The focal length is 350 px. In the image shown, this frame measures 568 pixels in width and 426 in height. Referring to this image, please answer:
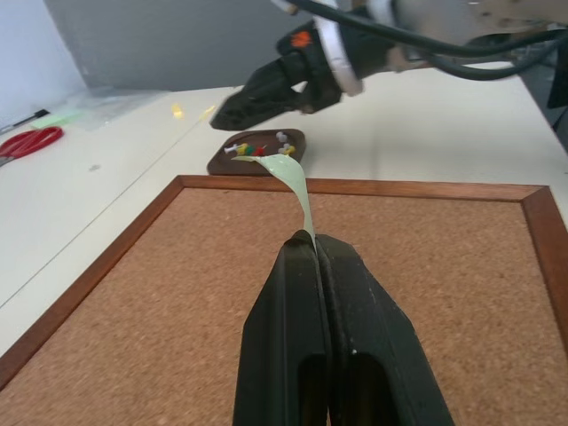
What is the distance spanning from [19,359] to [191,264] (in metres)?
0.105

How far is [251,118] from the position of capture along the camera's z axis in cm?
28.2

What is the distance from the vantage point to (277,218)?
25.1 centimetres

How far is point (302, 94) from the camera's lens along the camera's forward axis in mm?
258

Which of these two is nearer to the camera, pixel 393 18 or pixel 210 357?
pixel 210 357

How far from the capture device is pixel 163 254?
9.57 inches

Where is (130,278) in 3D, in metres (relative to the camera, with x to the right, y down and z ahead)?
(-0.103, 0.041, 0.230)

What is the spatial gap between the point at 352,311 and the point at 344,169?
251 mm

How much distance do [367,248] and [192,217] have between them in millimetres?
138

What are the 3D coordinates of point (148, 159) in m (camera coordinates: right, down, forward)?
(-0.163, -0.068, 0.416)

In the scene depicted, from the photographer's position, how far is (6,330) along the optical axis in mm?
227

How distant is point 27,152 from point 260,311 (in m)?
0.613

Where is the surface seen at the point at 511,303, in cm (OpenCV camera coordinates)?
(10.8, 4.2, 16.5)

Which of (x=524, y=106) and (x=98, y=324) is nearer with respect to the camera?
(x=98, y=324)

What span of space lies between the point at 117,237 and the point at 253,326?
264 millimetres

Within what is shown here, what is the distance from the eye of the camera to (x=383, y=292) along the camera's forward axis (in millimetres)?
71

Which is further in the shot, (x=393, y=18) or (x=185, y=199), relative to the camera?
(x=185, y=199)

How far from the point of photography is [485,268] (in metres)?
0.184

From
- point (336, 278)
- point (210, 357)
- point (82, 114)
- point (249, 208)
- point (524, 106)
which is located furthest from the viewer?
point (82, 114)

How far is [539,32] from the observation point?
19.4 cm

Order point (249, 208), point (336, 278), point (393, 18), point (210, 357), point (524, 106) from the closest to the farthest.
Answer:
1. point (336, 278)
2. point (210, 357)
3. point (393, 18)
4. point (249, 208)
5. point (524, 106)

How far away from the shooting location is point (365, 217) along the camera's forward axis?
0.770 feet

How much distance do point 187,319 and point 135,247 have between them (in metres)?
0.091
